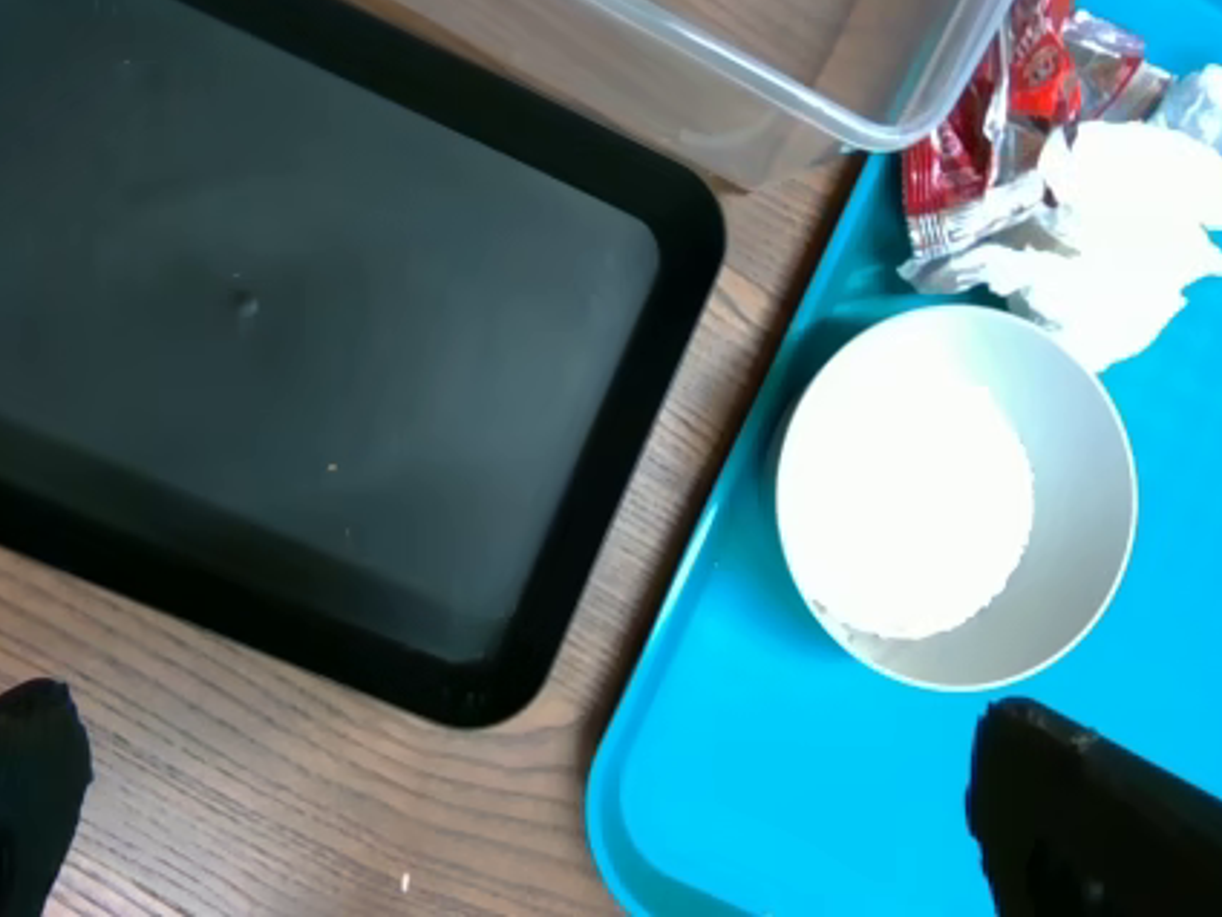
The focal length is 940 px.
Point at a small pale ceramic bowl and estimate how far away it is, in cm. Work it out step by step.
Location: (946, 353)
Endpoints: (815, 377), (1095, 622)
Span in pixels = sqrt((1095 - 815)**2 + (622 - 377)**2) = 372 px
True span ~ 11.7 cm
Distance = focal length * true span / span in pixels = 940 * 11.7 / 372 = 29.6 cm
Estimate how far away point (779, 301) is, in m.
0.337
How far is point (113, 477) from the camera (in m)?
0.305
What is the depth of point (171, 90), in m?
0.310
